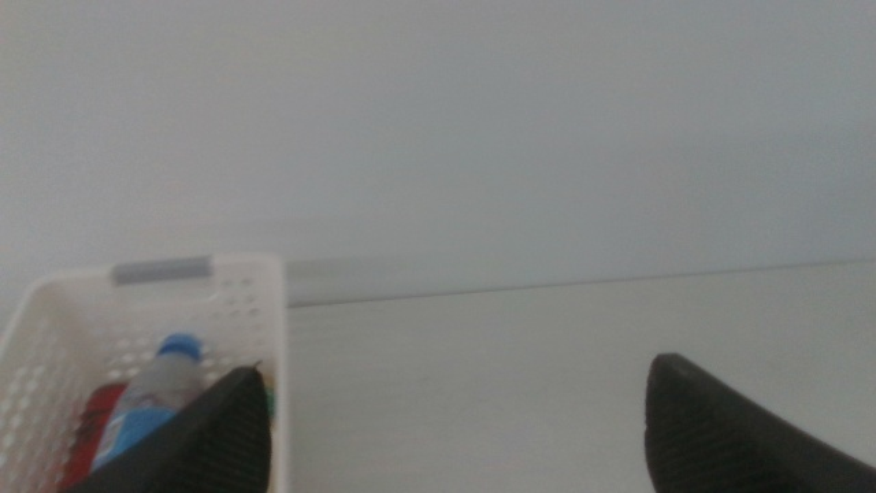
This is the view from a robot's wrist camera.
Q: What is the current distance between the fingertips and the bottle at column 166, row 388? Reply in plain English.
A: Around 16.0 inches to the bottle at column 166, row 388.
